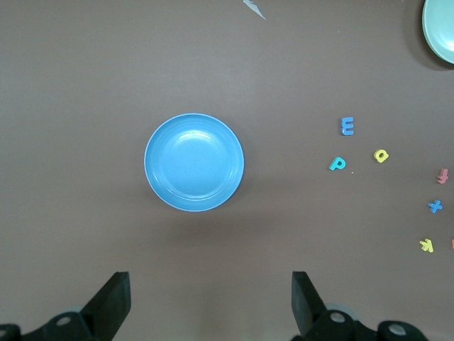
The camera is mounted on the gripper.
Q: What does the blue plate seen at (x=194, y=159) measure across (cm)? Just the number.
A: 19.8
